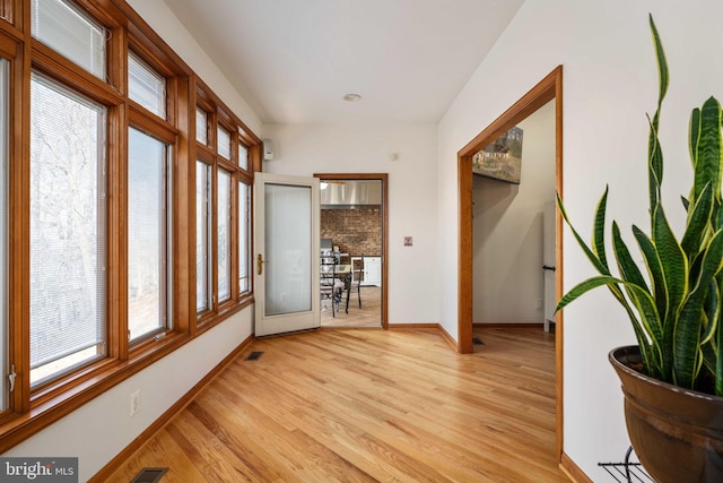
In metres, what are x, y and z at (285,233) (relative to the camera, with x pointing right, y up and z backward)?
(-0.99, 0.10, -4.27)

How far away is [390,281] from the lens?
4.38m

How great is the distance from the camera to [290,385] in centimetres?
268

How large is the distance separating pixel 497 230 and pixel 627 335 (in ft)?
10.8

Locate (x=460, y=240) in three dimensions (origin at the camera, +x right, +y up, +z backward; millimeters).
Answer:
(1041, 12, -3465)

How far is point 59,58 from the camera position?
4.69 ft

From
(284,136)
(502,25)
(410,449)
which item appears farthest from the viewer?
(284,136)

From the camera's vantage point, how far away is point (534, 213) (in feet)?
14.5

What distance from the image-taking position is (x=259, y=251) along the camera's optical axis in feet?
13.2

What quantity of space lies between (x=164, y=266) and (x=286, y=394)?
4.30ft

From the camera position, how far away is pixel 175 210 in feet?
7.94

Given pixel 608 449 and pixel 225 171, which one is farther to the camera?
pixel 225 171

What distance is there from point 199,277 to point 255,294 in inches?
47.3

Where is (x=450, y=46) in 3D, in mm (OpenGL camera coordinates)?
(702, 1538, -2604)

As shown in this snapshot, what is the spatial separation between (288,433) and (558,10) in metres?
2.82

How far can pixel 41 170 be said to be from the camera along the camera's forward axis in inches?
55.5

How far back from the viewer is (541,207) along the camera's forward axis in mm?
4430

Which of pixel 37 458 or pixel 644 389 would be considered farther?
pixel 37 458

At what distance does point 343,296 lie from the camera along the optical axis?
22.5ft

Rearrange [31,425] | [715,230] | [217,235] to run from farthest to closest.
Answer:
[217,235] > [31,425] > [715,230]

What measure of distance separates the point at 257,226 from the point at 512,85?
9.84 ft

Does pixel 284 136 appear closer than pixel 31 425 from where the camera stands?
No

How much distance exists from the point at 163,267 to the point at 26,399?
1177 millimetres
